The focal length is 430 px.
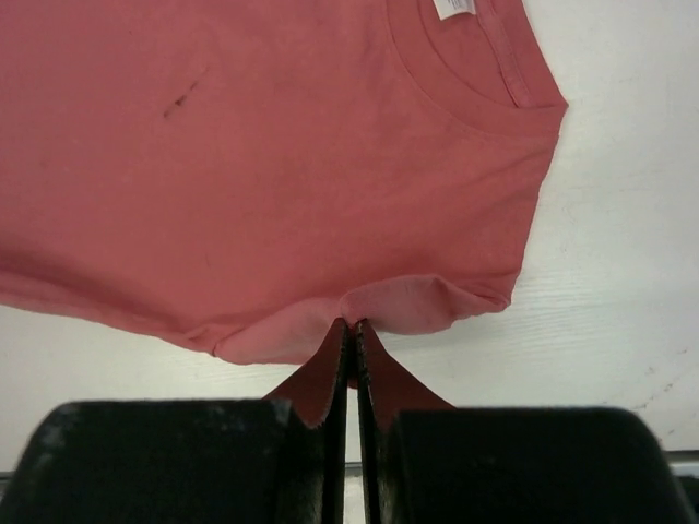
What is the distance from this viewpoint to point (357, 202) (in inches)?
11.71

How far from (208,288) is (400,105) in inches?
7.64

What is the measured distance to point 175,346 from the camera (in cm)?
34.4

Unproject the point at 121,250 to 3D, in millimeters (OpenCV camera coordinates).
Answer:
(-189, -15, 341)

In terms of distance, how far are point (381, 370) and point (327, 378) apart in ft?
0.043

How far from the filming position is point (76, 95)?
33.0 cm

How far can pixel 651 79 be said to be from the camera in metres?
0.256

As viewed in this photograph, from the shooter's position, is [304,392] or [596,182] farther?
[596,182]

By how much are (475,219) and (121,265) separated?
0.276m

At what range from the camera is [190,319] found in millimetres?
331

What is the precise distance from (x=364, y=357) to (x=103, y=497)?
82 mm

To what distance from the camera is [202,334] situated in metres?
0.327

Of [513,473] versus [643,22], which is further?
[643,22]

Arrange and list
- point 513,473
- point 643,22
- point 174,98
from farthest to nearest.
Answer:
point 174,98 > point 643,22 > point 513,473

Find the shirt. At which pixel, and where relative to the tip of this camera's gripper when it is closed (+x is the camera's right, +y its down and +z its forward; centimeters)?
(273,143), offset (-5.8, -10.6, 15.4)

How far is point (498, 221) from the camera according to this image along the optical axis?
28.2 centimetres

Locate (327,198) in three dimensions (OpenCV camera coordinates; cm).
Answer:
(-2.2, -4.9, 30.1)

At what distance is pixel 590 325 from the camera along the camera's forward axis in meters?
0.280
